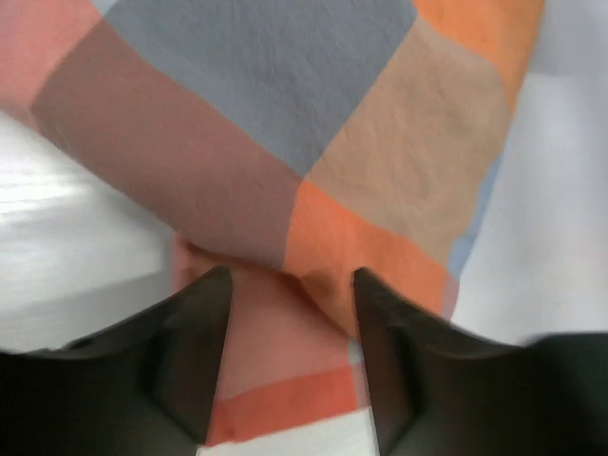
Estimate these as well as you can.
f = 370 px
Prompt: how far is the cloth at column 315, row 142 in front of gripper along the direction its pointing
(Unit: centimeters) Answer in a sentence.
Response: I'd say 6.7 centimeters.

Prompt: Is the gripper to the left of the cloth at column 315, row 142 in the image? Write 1 for yes and 0 for no.
Response: 1

